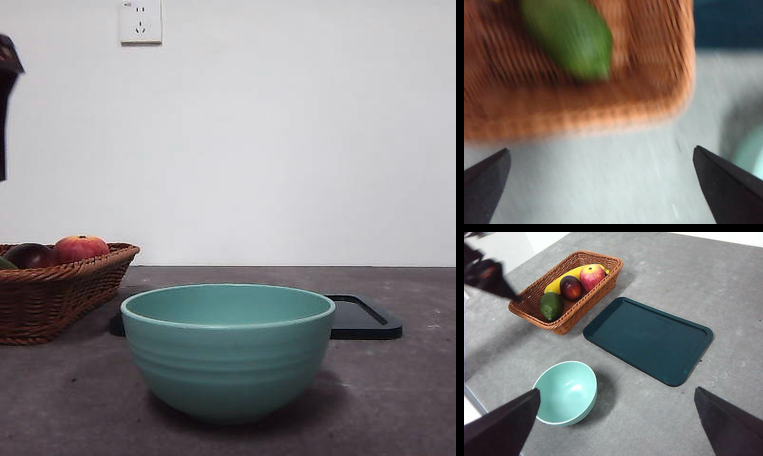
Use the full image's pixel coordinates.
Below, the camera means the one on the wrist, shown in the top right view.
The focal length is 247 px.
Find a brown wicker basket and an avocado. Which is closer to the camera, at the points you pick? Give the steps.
Brown wicker basket: pixel (642, 95), depth ≈ 20.9 cm
Avocado: pixel (567, 26), depth ≈ 17.5 cm
Depths: 17.5 < 20.9
Closer to the camera: avocado
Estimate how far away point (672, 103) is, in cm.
19.8
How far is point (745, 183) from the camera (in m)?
0.09
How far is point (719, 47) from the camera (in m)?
0.27
